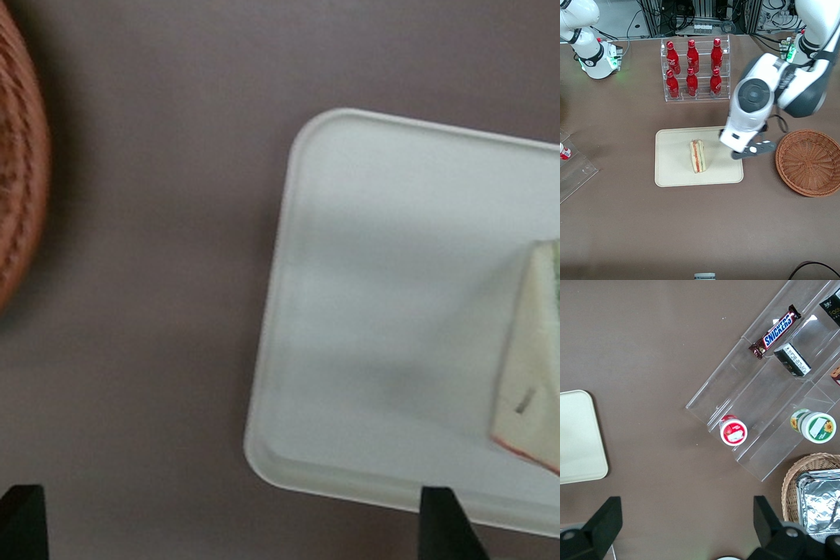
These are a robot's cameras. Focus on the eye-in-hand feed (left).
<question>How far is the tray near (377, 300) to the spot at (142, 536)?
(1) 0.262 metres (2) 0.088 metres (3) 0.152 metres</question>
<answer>(1) 0.262 metres</answer>
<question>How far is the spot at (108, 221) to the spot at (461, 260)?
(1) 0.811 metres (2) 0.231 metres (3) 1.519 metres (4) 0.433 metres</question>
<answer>(2) 0.231 metres</answer>
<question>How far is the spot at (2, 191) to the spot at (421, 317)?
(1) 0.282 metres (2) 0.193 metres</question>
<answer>(1) 0.282 metres</answer>
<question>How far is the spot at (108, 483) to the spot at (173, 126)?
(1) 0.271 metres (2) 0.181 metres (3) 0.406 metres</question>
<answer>(1) 0.271 metres</answer>
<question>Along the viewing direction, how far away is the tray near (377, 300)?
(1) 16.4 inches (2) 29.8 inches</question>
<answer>(1) 16.4 inches</answer>
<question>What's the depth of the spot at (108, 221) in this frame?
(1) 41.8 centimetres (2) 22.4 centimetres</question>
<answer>(1) 41.8 centimetres</answer>
